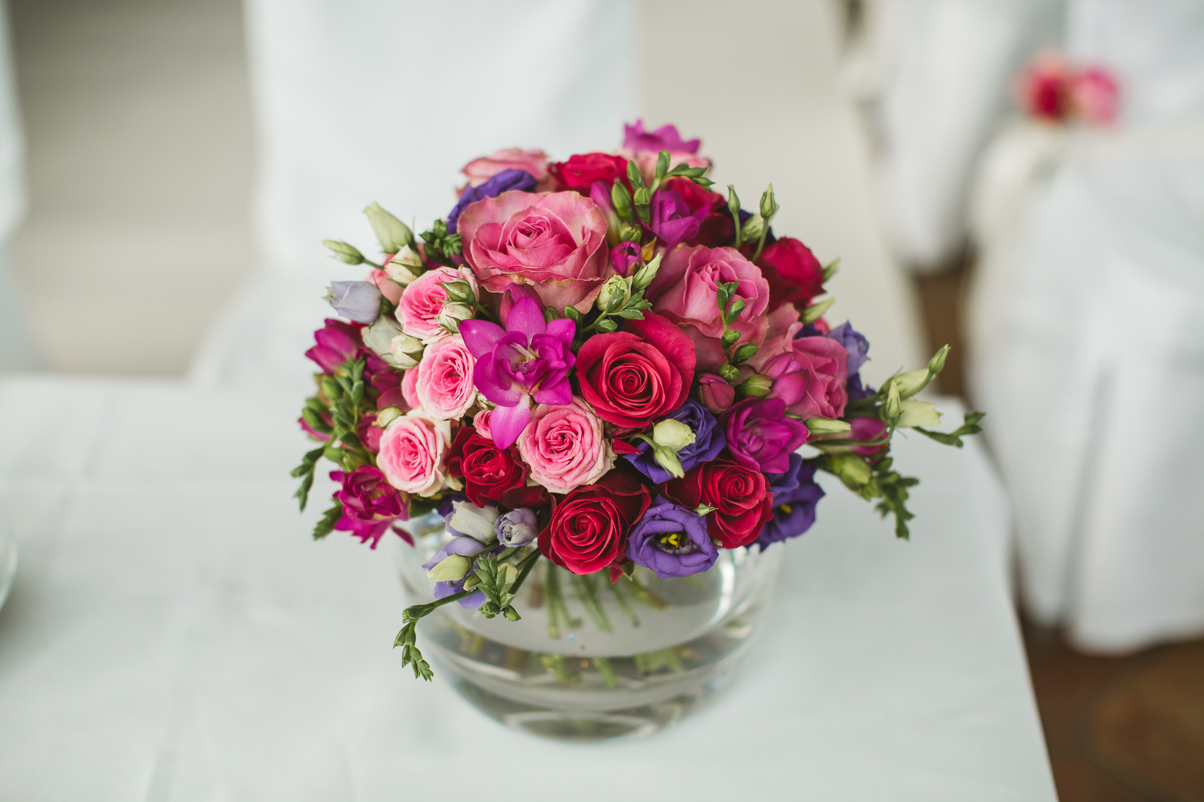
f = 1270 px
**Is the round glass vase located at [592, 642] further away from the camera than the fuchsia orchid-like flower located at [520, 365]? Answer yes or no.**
Yes

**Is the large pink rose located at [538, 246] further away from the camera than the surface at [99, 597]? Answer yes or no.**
No

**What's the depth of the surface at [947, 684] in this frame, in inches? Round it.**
Roughly 28 inches from the viewpoint.

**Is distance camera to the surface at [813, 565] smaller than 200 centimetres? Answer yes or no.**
Yes

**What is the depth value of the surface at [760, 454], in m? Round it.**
About 0.57 metres from the camera.

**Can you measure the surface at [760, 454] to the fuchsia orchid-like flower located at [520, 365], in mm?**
It comes to 116 millimetres.

